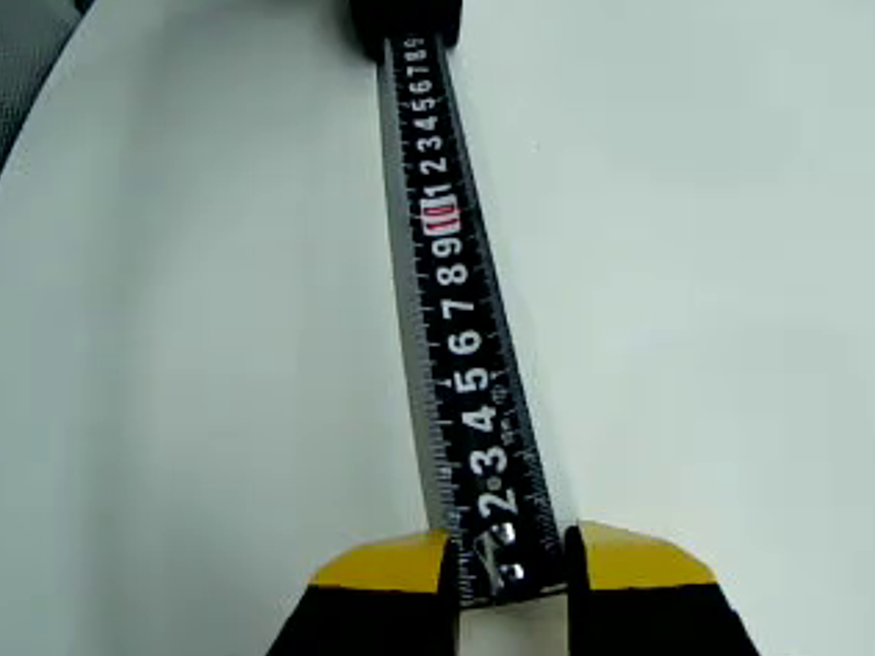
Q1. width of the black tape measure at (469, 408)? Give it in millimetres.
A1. About 27 mm

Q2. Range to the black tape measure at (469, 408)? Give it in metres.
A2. About 0.136 m

